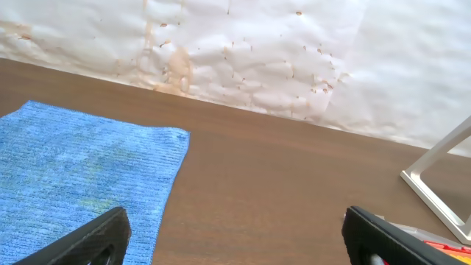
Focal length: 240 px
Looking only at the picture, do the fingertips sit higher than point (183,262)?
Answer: Yes.
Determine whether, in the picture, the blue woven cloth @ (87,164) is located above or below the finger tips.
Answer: Above.
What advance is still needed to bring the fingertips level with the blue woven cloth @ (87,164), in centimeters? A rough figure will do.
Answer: Approx. 19 cm.
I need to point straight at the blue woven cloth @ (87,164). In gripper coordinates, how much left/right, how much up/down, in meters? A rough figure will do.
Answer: 0.21 m left, then 0.11 m down.
